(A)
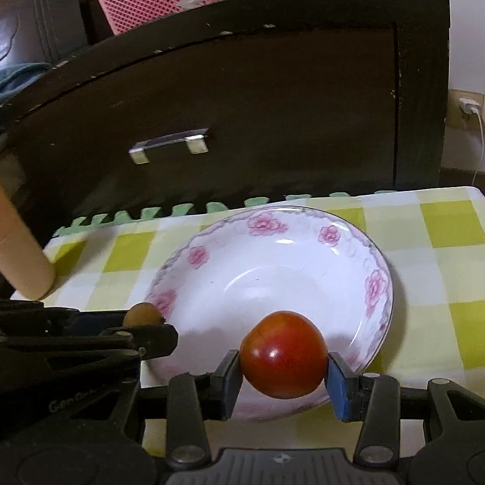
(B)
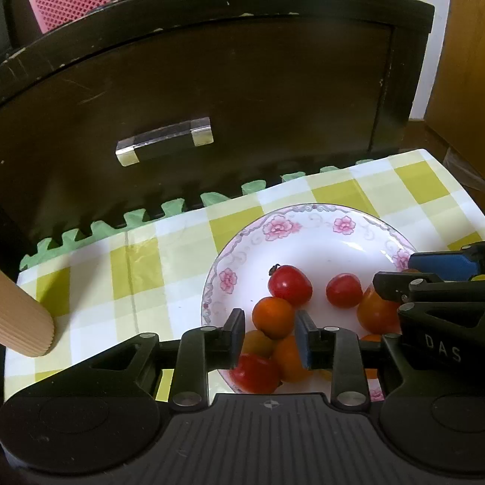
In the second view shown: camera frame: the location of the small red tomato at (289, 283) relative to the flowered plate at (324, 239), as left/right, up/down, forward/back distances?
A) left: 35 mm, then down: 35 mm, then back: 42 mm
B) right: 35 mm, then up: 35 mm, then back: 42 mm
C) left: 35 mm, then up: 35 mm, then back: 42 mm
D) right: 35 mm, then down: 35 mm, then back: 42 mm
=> A
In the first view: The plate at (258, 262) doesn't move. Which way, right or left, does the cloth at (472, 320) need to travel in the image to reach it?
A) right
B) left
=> B
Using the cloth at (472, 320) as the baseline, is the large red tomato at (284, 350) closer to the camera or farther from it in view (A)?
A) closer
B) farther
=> A
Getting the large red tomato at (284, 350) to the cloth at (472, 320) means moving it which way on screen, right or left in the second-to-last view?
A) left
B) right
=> B
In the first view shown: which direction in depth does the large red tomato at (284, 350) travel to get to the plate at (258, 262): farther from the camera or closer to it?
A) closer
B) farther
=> B
